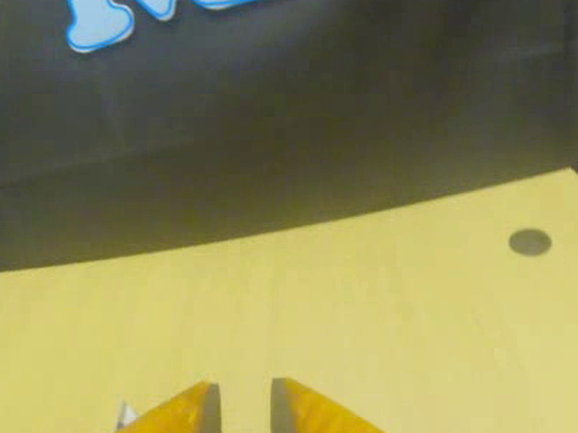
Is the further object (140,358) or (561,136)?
(561,136)

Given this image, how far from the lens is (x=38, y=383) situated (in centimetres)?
45.5

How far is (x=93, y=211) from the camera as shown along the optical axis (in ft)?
2.23

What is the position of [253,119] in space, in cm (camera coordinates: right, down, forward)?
(-4.1, -13.6, 57.1)

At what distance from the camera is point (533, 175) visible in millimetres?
603

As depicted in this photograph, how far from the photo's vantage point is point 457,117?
0.56m

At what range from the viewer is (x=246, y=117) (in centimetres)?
57.2

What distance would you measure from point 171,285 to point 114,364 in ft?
0.52

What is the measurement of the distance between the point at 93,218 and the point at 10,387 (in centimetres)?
32.6

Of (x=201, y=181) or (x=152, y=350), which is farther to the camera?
(x=201, y=181)

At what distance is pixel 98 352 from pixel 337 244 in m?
0.32

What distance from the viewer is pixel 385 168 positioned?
0.61 meters

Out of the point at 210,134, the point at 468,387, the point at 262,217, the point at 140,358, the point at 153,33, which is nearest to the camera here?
the point at 468,387

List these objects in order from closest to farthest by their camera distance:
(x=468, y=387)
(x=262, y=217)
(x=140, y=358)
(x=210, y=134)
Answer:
(x=468, y=387), (x=140, y=358), (x=210, y=134), (x=262, y=217)

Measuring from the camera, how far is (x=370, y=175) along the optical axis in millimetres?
613

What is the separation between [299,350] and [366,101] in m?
0.33

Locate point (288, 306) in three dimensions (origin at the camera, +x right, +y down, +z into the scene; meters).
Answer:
(0.001, 0.107, 0.497)

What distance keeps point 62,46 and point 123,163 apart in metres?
0.20

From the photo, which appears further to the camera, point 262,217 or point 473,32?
point 262,217

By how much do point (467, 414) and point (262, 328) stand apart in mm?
232

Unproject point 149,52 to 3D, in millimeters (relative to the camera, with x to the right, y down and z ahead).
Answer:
(-165, -230, 534)

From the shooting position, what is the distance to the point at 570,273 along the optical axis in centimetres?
41.8

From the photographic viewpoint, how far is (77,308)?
59.3 cm
